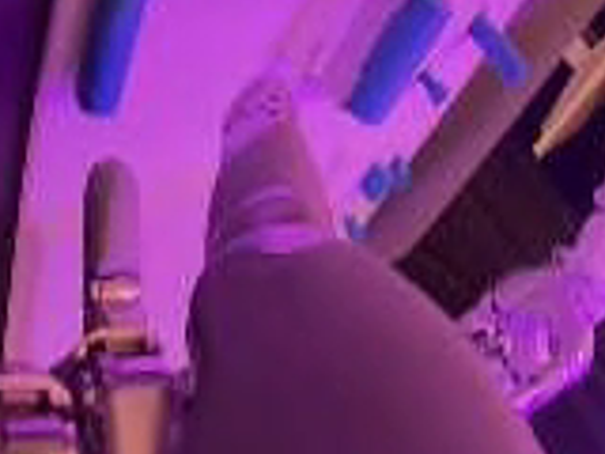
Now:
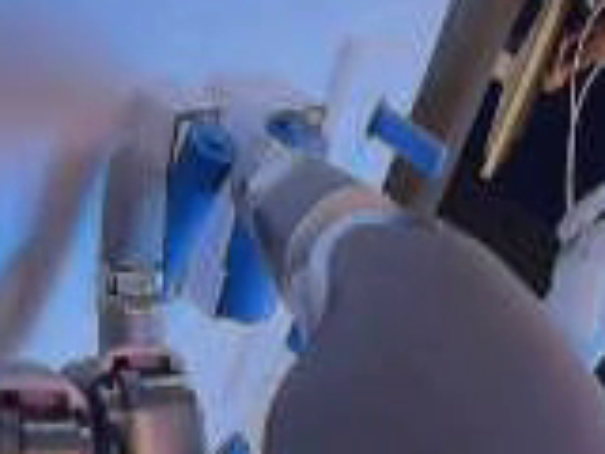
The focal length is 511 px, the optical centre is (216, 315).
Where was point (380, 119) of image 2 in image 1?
[477, 25]
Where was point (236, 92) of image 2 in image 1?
out of view
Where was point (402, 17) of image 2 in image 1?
out of view
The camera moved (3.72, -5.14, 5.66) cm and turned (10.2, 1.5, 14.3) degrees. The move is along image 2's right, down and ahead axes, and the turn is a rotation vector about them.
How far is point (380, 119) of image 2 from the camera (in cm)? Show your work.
Same point in image 1: (477, 25)
Lens distortion: too large to triangulate
Depth ≈ 24.7 cm
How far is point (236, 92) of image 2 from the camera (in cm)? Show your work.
Same point in image 1: out of view, so can't triangulate
Depth ≈ 15.8 cm
